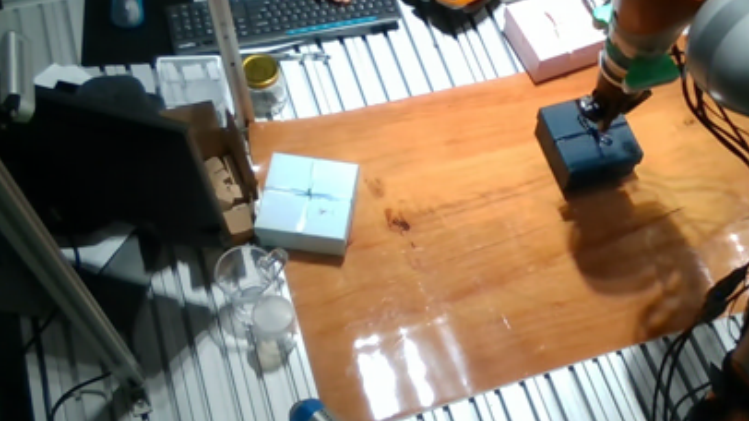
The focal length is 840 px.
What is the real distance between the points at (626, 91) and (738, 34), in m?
0.379
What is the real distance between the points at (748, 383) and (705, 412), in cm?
7.4
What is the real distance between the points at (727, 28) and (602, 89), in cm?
40.3
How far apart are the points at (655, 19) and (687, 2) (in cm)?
4.6
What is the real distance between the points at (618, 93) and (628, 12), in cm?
19.4
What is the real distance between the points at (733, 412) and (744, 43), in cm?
40.9
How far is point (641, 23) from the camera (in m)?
1.092
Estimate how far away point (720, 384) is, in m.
0.978
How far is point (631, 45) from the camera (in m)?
1.150
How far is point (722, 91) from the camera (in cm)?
91.7
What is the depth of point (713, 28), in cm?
91.4
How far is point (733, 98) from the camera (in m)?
0.912
